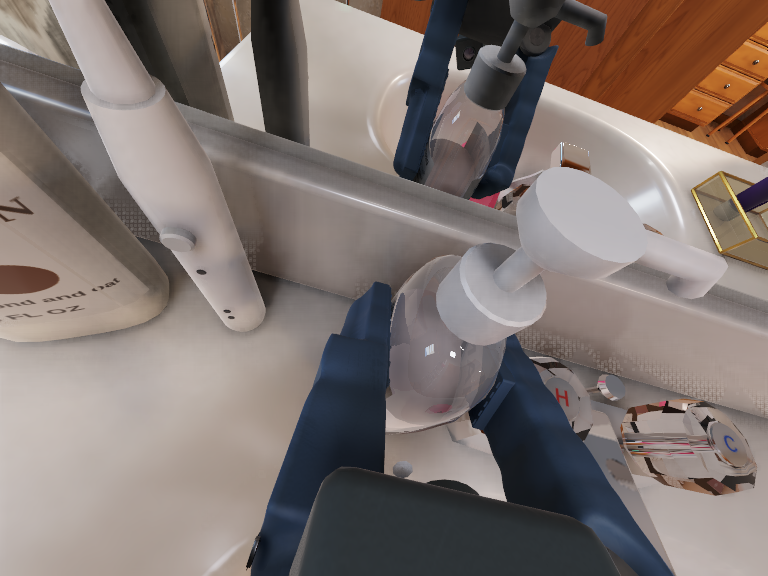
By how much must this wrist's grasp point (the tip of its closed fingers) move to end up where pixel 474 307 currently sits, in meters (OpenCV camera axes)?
(0.024, -0.008, -0.076)

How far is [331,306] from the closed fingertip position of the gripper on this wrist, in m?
0.086

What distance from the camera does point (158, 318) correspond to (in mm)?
193

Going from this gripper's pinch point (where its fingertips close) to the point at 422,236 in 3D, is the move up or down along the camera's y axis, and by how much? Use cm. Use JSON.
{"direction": "up", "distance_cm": 4.0}

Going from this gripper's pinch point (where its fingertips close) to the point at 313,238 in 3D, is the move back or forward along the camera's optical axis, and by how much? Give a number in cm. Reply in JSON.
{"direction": "forward", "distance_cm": 2.1}

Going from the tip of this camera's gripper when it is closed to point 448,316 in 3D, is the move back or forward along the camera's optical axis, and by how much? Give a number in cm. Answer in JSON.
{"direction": "back", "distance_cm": 6.5}

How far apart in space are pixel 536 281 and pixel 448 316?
0.027 meters

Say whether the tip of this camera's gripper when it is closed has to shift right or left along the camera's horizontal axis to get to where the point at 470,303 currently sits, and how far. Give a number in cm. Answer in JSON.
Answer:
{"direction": "right", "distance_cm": 2.3}

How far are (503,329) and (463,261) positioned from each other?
0.84 inches

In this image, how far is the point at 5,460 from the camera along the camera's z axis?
14.6 centimetres

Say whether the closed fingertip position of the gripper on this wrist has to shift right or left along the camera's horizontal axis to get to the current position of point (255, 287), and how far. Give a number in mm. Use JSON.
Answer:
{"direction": "left", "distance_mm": 78}

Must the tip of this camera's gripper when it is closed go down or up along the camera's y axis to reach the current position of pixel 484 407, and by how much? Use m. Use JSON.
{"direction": "down", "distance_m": 0.034}

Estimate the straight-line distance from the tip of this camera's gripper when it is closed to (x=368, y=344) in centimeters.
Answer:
5.9

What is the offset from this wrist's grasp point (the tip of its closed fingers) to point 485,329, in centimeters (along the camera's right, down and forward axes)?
(2.8, -0.1, -7.2)

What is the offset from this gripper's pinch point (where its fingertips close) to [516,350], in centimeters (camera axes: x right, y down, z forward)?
(5.9, 1.5, -2.4)

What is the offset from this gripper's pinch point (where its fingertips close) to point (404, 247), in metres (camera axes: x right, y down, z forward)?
(0.012, -0.036, 0.011)

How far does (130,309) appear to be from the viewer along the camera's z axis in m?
0.170

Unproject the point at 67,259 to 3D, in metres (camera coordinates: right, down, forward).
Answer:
(-0.139, -0.013, 0.124)

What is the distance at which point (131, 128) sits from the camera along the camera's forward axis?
74mm
